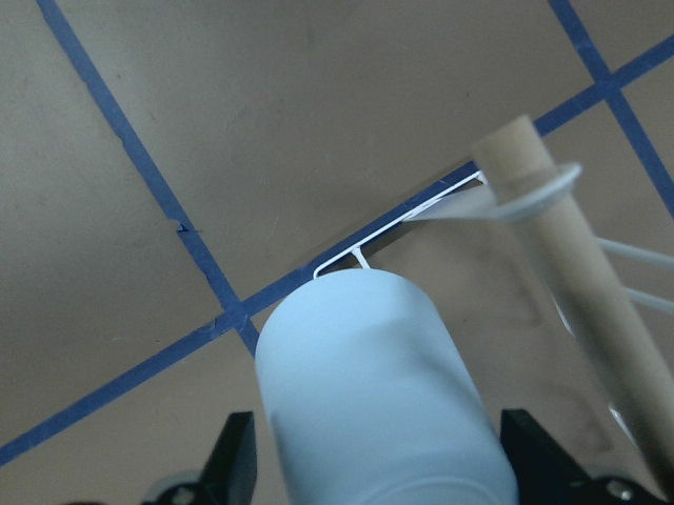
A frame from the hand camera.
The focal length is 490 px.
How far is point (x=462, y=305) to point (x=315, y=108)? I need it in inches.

about 5.3in

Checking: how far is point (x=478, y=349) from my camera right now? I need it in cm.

about 27.2cm

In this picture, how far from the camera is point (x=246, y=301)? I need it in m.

about 0.271m

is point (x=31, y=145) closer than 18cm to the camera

no

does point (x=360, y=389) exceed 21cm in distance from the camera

no

